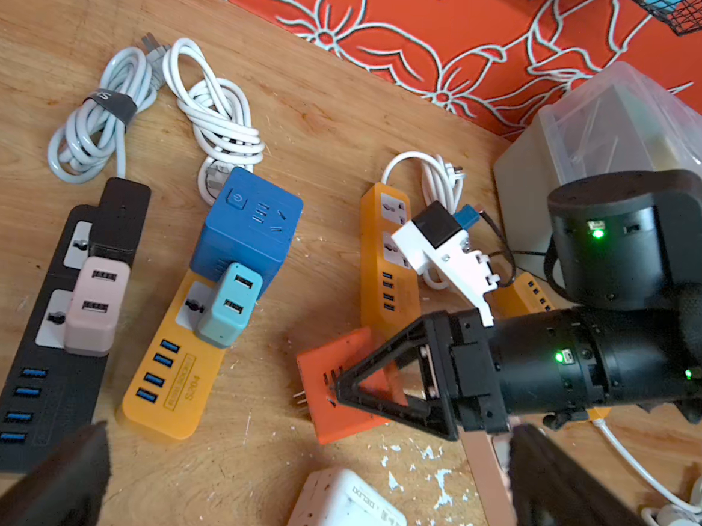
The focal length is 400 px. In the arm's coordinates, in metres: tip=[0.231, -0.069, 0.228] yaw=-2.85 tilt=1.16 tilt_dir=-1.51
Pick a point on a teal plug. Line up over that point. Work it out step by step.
Teal plug: pixel (230, 311)
Where the gripper would land: (146, 498)
Gap right in the image ~ 0.019 m
Gap up in the image ~ 0.089 m
Image right, in the arm's axes = (cos(yaw), sin(yaw)) = (cos(-2.85), sin(-2.85)) = (-0.958, -0.287)
Image up, in the arm's axes = (-sin(yaw), cos(yaw)) = (0.287, -0.958)
Move = gap right * image right + gap up * image up = 0.019 * (-0.958, -0.287) + 0.089 * (0.287, -0.958) = (0.007, -0.091) m
Target = tip + move = (0.231, -0.069) + (0.007, -0.091) = (0.238, -0.160) m
Length of the move = sqrt(0.007**2 + (-0.091)**2) = 0.091 m
Lined up before moving (within 0.02 m)? 0.091 >= 0.02, so no
